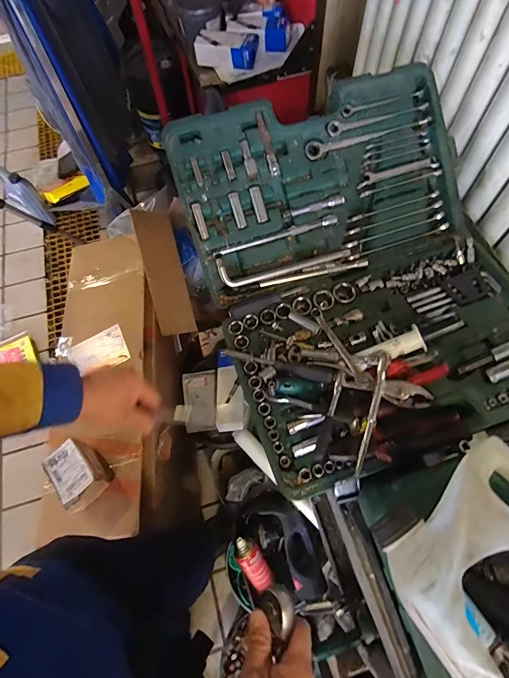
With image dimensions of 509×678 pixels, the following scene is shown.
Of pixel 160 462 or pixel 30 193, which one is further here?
pixel 30 193

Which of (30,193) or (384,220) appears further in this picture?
(30,193)

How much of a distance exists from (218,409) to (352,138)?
77.4 cm

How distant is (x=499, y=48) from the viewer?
0.680m

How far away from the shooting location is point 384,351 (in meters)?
0.595

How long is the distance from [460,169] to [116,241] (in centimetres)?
96.5

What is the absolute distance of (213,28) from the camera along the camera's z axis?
1.234 m

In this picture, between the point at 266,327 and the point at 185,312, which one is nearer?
the point at 266,327

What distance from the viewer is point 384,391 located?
0.585 metres

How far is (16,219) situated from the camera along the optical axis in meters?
2.125

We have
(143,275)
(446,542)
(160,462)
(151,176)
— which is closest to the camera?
(446,542)

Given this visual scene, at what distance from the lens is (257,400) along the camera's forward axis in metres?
0.618

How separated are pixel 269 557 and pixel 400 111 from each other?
3.721 feet

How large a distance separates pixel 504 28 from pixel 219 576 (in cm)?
158.7

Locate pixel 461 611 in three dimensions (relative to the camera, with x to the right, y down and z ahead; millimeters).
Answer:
(179, 235, 320)

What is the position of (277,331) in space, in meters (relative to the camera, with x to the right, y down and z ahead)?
(0.041, -0.014, 0.670)

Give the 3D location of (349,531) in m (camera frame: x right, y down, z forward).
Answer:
(0.148, 0.300, 0.576)

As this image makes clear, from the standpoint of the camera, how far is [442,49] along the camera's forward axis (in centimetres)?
79.9

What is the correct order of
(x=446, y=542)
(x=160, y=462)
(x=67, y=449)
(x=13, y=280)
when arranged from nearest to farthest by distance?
(x=446, y=542) < (x=67, y=449) < (x=160, y=462) < (x=13, y=280)

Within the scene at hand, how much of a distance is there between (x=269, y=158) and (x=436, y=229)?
14.81 inches

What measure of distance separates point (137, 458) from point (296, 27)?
4.680 ft

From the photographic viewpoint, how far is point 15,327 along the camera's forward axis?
70.73 inches

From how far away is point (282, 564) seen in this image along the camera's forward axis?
1025 millimetres
